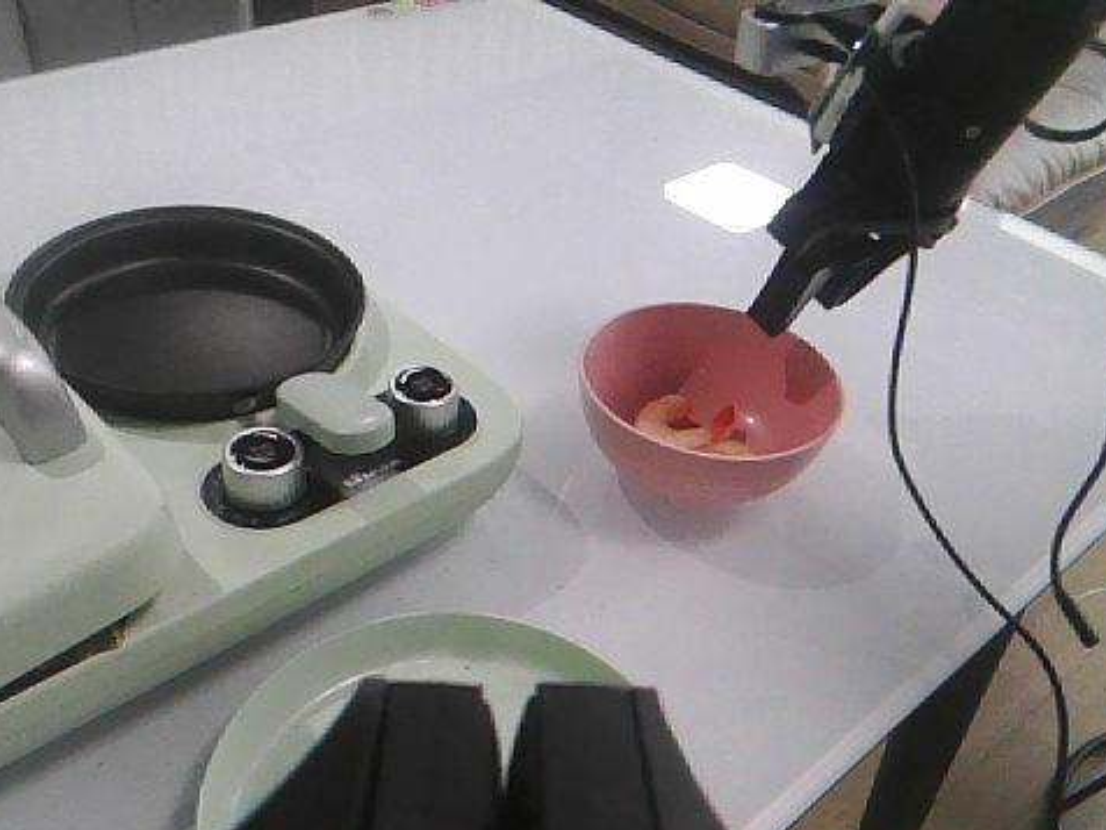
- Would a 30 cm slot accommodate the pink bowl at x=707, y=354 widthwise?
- yep
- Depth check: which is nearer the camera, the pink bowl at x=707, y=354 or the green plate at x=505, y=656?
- The green plate is nearer.
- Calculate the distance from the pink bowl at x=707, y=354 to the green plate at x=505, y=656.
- 23.3 cm or so.
